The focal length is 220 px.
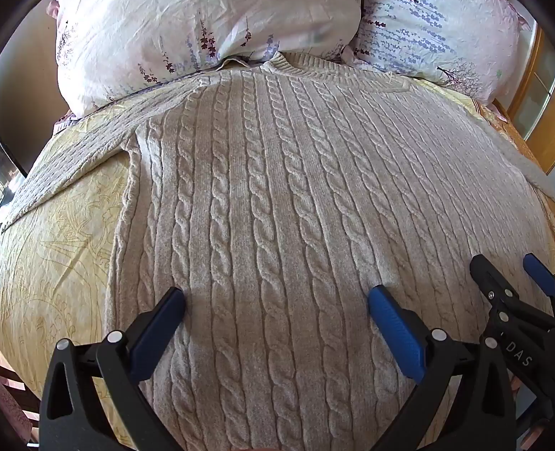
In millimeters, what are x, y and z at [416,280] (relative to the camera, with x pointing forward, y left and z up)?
(112, -85, -33)

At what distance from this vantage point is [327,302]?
0.349 ft

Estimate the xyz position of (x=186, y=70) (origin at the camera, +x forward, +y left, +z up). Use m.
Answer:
(0.249, 0.137, 0.233)

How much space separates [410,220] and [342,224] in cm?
5.3

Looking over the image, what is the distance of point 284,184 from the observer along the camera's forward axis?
5.75 inches

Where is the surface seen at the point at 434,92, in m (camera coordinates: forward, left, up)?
(0.268, -0.287, 0.245)

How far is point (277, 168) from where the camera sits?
153mm

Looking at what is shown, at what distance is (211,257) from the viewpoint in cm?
12.0

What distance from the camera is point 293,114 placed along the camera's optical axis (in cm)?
19.0

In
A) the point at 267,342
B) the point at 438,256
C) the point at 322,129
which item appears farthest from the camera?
the point at 322,129

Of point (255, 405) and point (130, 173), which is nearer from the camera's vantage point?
point (255, 405)

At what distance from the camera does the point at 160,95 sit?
0.233 m

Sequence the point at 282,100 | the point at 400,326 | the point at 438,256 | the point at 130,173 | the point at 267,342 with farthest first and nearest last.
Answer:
the point at 282,100 > the point at 130,173 > the point at 438,256 > the point at 267,342 > the point at 400,326

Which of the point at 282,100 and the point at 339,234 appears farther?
the point at 282,100

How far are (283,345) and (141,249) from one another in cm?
10.1

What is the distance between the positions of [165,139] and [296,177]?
0.113 meters

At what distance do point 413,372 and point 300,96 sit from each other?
9.92 inches

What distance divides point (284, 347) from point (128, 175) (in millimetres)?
187

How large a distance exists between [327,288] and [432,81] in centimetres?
45.7

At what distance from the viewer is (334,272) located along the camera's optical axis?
116mm

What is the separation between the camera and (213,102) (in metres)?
0.194

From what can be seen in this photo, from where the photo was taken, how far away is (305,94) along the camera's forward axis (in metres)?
0.214

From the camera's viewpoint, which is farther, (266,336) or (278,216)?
(278,216)
